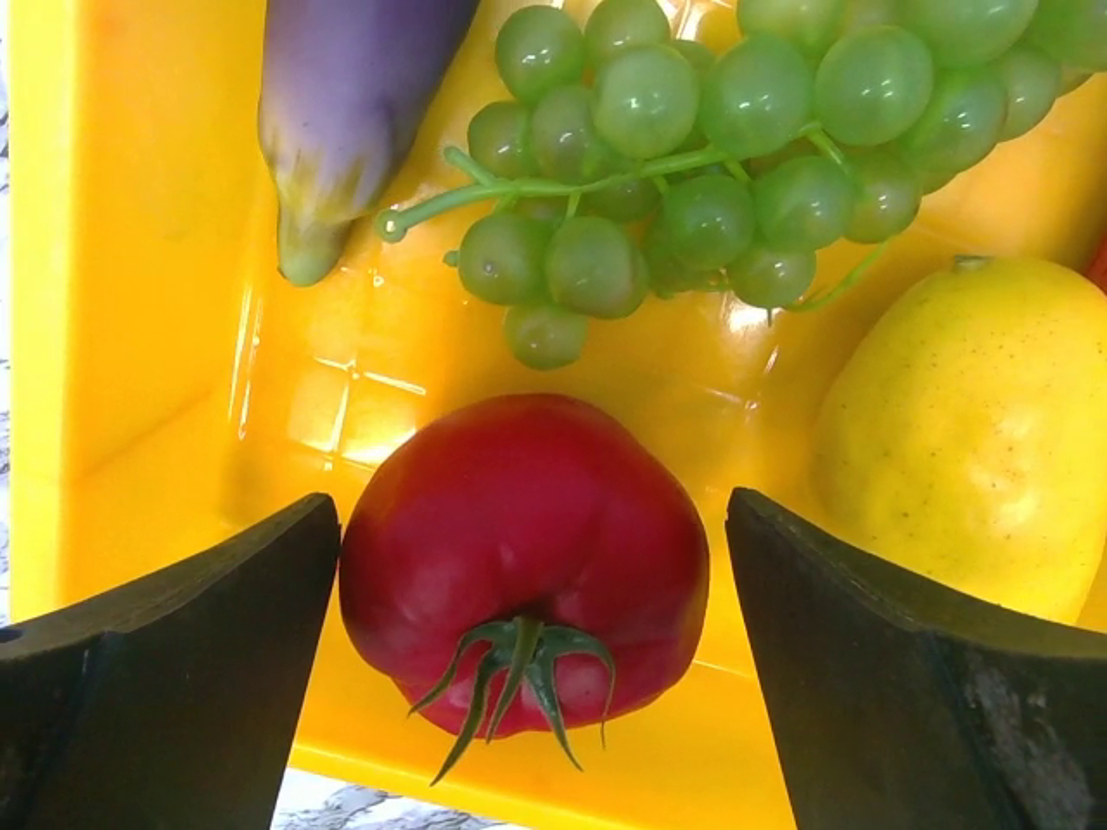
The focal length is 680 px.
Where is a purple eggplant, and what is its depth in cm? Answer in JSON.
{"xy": [351, 68], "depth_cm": 12.4}
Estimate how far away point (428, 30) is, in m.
0.123
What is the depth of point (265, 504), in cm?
19.7
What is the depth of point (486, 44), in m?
0.148
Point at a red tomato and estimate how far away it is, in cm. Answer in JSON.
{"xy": [521, 523], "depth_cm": 12.1}
